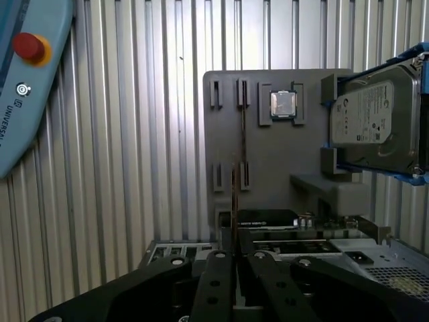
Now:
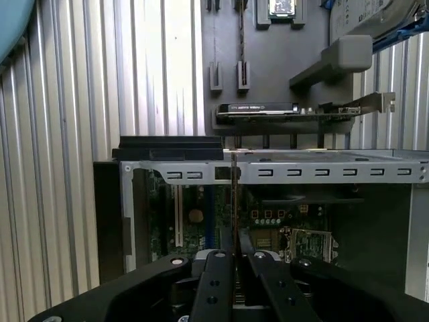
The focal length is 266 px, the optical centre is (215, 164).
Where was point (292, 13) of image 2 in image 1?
[293, 113]
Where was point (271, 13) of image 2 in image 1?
[272, 114]
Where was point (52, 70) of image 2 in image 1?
[60, 166]
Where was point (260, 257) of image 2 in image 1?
on the gripper
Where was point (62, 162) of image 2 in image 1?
[70, 251]
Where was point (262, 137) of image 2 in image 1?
hidden
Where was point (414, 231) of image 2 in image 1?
out of view
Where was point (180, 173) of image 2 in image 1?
out of view
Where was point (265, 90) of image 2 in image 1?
[266, 184]
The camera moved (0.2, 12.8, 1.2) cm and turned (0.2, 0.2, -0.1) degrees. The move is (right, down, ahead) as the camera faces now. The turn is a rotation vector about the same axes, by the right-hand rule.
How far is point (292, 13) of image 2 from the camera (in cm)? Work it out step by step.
Same point in image 1: (293, 113)
Lens distortion: small
Without the rotation = (293, 113) rotated by (-0.2, -0.2, 0.1) degrees = (292, 114)
Shift in y = 114 − 13 = 101 px
Pixels from centre = 114 − 164 = -50 px
Depth = (focal length × move down − pixels from centre × move ahead) ÷ shift = (266 × 12.8 − (-50) × 1.2) ÷ 101 = (3404.8 − (-60)) ÷ 101 = 3464.8 ÷ 101 = 34.3 cm
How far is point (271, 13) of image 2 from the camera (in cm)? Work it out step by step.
Same point in image 1: (272, 114)
Lens distortion: small
Without the rotation = (272, 114) rotated by (-0.2, -0.2, 0.1) degrees = (271, 115)
Shift in y = 115 − 13 = 102 px
Pixels from centre = 115 − 164 = -49 px
Depth = (focal length × move down − pixels from centre × move ahead) ÷ shift = (266 × 12.8 − (-49) × 1.2) ÷ 102 = (3404.8 − (-58.8)) ÷ 102 = 3463.6 ÷ 102 = 34.0 cm
